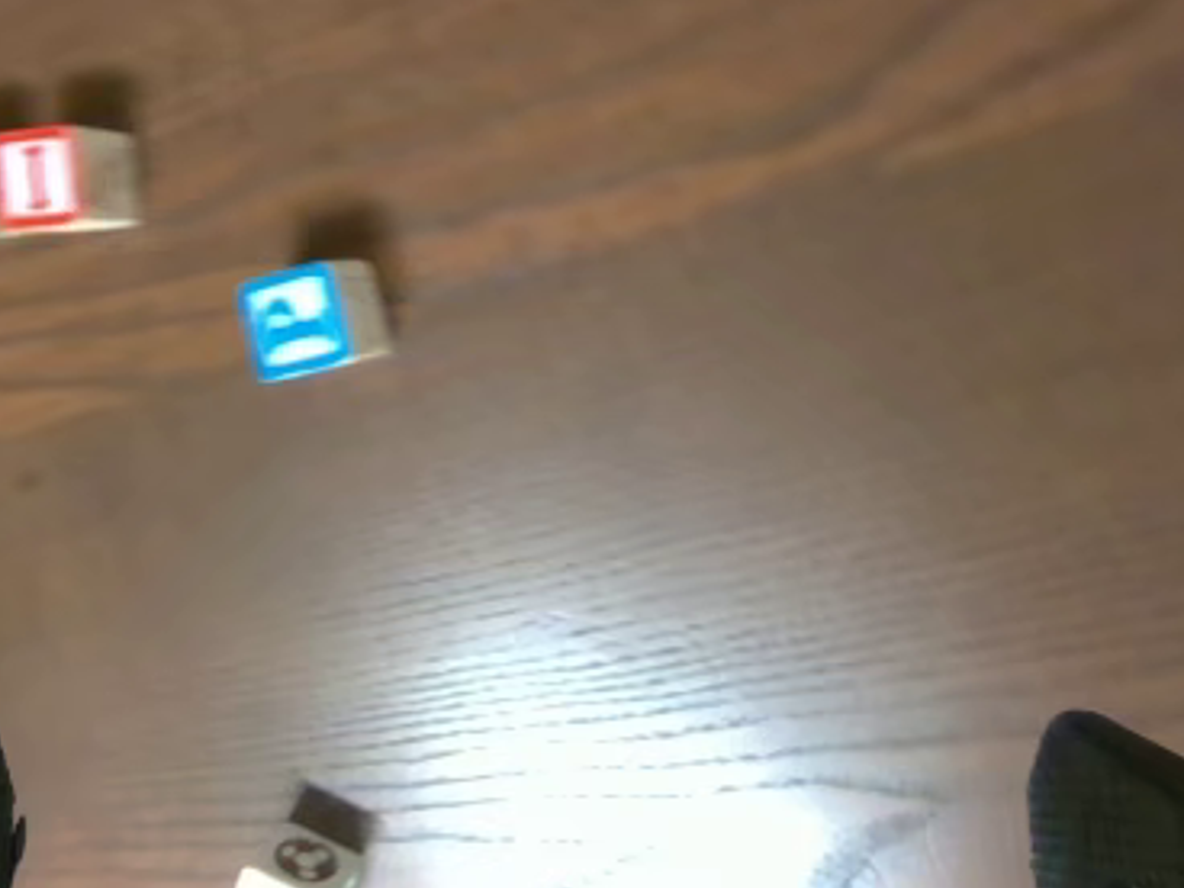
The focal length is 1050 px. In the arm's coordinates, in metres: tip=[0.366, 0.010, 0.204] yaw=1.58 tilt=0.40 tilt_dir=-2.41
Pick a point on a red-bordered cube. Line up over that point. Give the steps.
Red-bordered cube: pixel (59, 165)
Spot straight below the gripper: (715, 440)
Offset right in the image ~ -0.194 m
Offset up in the image ~ 0.081 m
Image right, in the arm's axes = (cos(yaw), sin(yaw)) = (cos(1.58), sin(1.58)) = (-0.009, 1.000)
Image up, in the arm's axes = (-sin(yaw), cos(yaw)) = (-1.000, -0.009)
Move = offset right * image right + offset up * image up = -0.194 * (-0.009, 1.000) + 0.081 * (-1.000, -0.009) = (-0.079, -0.195) m
Target = tip + move = (0.366, 0.010) + (-0.079, -0.195) = (0.287, -0.185) m
Length of the move = sqrt((-0.079)**2 + (-0.195)**2) = 0.210 m
Already lined up (within 0.02 m)? 0.210 >= 0.02, so no
